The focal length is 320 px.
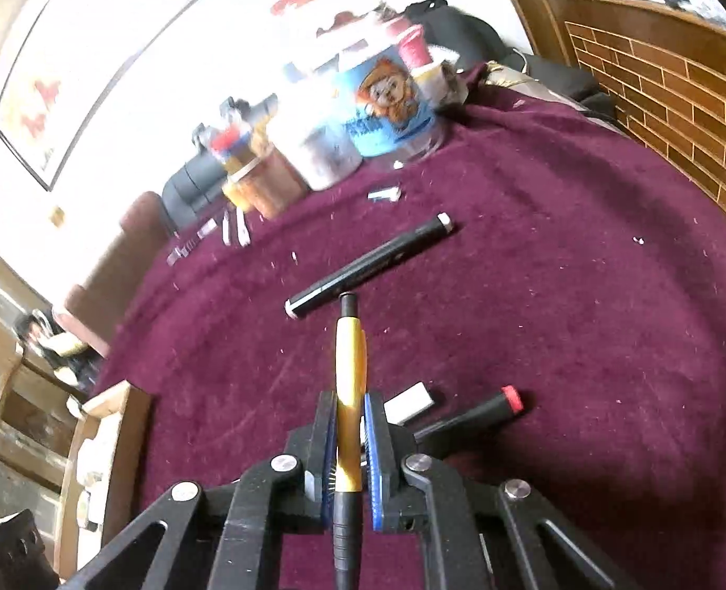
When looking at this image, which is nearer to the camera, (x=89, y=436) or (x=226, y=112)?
(x=89, y=436)

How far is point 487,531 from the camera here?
0.201 ft

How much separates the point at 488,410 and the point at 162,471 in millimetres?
296

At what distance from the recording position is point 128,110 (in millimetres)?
1224

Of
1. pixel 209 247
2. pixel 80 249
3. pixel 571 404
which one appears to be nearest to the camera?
pixel 571 404

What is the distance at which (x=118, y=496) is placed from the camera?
0.206 metres

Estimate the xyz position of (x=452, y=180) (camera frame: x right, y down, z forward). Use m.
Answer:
(0.081, -0.104, 0.275)

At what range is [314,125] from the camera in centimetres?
34.5

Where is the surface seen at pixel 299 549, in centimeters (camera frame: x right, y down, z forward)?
(-3.5, 14.4, 14.0)

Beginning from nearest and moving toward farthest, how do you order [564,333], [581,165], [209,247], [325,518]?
[325,518]
[564,333]
[581,165]
[209,247]

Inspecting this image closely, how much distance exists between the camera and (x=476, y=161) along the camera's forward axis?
271 millimetres

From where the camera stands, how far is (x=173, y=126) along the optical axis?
136.5 centimetres

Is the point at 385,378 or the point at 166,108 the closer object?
the point at 385,378

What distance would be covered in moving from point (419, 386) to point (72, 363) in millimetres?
2106

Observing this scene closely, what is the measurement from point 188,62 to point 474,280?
1.746m

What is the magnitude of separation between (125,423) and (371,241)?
0.324 m

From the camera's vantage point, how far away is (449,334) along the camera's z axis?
186 millimetres

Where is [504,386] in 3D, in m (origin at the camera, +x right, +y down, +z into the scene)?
(0.068, 0.042, 0.139)

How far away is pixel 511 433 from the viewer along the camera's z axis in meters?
0.133

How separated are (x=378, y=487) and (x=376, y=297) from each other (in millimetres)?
170

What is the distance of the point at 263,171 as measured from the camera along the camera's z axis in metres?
0.385

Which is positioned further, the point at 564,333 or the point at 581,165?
the point at 581,165

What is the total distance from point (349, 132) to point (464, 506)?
0.356 metres
